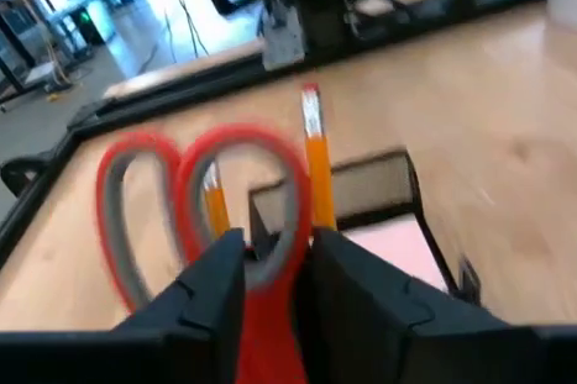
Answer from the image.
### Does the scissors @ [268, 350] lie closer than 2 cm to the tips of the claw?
no

